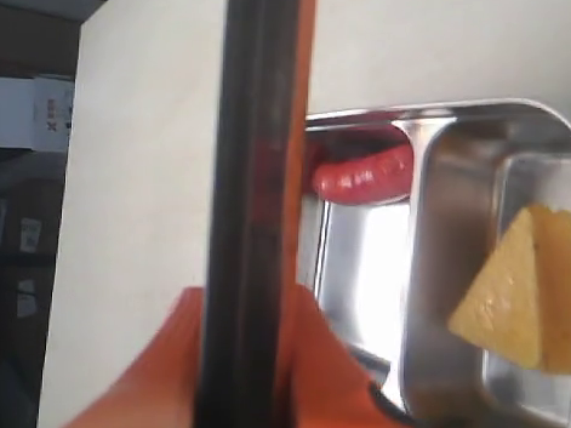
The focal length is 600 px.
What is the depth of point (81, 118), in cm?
97.3
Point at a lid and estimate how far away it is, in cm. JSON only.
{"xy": [256, 86], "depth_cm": 7.5}
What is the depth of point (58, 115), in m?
1.84
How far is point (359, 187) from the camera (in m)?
0.35
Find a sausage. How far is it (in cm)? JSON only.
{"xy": [361, 175], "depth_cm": 35.2}
